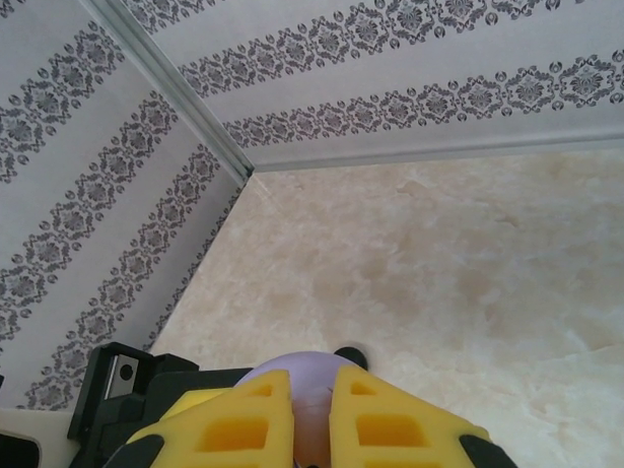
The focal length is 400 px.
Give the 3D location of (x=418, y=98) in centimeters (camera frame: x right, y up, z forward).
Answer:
(15.5, 19.6, 58.2)

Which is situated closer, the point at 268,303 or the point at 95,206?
the point at 268,303

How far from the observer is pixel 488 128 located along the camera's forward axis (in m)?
0.58

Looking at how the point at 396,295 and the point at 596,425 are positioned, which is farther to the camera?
the point at 396,295

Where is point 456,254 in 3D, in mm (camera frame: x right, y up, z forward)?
(180, -26, 499)

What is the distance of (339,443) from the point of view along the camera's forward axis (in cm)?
6.1

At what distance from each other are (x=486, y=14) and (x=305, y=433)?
0.51 metres

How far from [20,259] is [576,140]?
784 mm

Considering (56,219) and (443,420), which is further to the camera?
(56,219)

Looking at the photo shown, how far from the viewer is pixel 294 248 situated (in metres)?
0.65

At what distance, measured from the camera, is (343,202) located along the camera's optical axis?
2.153ft

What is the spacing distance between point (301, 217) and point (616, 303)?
1.455 feet

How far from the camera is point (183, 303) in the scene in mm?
699

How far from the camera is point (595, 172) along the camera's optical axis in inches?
18.72

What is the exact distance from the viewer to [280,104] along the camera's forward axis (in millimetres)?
703

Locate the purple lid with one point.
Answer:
(294, 377)

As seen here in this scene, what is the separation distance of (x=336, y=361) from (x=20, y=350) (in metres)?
0.66

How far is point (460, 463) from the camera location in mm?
56
